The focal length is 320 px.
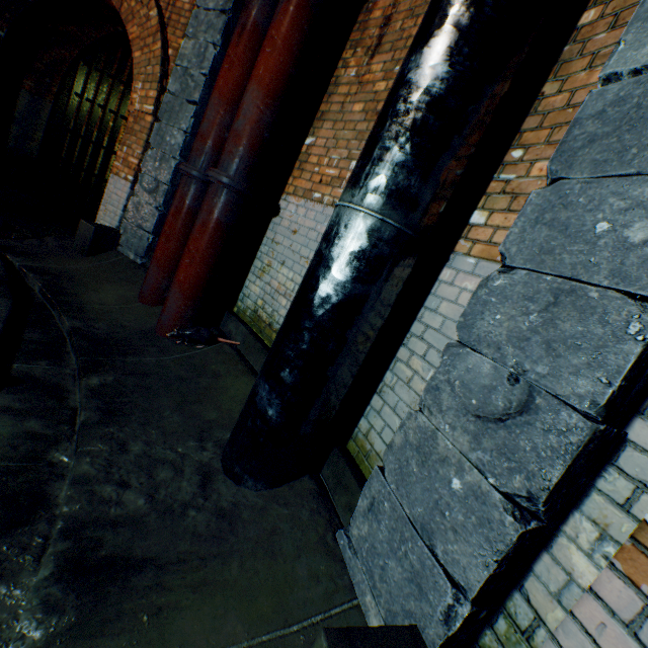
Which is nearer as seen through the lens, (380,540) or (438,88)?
(380,540)

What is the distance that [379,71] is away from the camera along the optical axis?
9.95 ft

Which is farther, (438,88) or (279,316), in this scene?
(279,316)

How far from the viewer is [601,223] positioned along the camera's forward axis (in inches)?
44.4

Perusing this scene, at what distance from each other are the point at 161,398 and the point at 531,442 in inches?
103

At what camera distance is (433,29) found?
162 cm

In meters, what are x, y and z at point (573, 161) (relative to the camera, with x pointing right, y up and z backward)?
(1.00, 0.65, -1.30)

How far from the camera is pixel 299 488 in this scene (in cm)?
206

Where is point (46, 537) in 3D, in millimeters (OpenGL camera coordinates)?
(-1352, -1037, -1576)

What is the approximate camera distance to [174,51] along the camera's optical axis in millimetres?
4832

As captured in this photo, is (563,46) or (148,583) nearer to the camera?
(148,583)

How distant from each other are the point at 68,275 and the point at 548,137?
201 inches

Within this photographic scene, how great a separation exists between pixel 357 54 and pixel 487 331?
133 inches

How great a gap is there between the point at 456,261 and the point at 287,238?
2.10 m

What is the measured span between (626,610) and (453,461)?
0.57 metres

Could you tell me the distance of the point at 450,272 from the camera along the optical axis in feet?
6.33

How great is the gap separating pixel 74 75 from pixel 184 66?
576 centimetres

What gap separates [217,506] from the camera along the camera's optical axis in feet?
6.31

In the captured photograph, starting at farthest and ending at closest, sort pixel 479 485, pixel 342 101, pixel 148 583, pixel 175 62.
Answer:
pixel 175 62 → pixel 342 101 → pixel 148 583 → pixel 479 485

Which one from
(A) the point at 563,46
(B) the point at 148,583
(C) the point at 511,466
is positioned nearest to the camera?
(C) the point at 511,466

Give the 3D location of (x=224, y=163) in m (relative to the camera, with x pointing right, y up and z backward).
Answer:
(-1.00, 1.61, -3.25)

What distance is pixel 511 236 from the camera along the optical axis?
1.43 meters

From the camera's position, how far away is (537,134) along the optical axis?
1.72 metres
